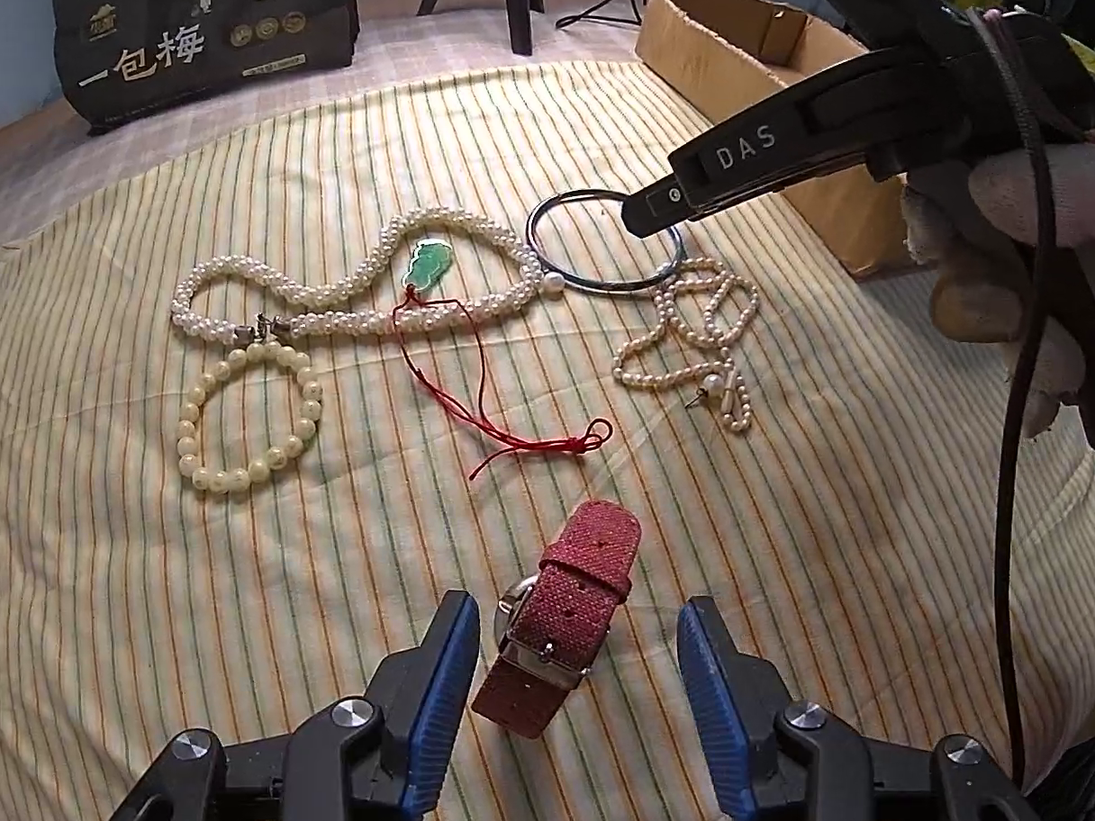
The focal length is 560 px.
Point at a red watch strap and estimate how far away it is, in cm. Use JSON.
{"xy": [583, 580], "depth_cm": 12.0}
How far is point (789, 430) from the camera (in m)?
0.207
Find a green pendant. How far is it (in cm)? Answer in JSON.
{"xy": [433, 258], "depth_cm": 21.6}
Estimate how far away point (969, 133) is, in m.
0.086
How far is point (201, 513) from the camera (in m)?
0.158
